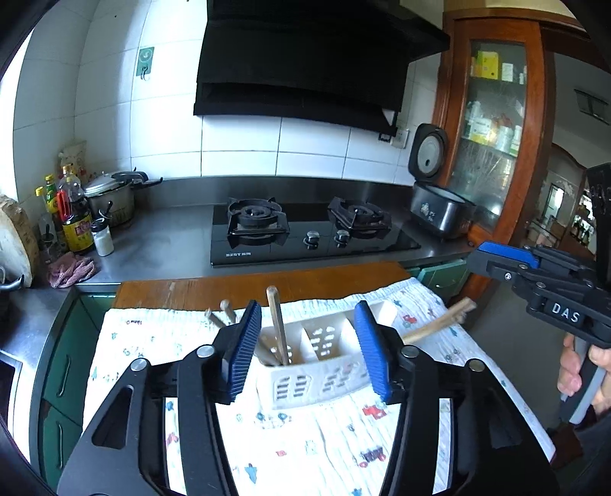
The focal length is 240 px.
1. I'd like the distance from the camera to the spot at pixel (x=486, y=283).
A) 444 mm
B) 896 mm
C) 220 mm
B) 896 mm
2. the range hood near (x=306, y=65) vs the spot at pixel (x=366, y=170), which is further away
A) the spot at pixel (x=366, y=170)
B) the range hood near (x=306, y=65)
A) the spot at pixel (x=366, y=170)
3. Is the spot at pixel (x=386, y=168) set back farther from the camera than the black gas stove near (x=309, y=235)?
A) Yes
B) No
A) Yes
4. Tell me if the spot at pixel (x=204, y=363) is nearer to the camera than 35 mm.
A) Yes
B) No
B) No
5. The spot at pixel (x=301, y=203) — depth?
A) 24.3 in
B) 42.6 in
B) 42.6 in
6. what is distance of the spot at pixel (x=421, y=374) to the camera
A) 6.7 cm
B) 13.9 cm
A) 6.7 cm
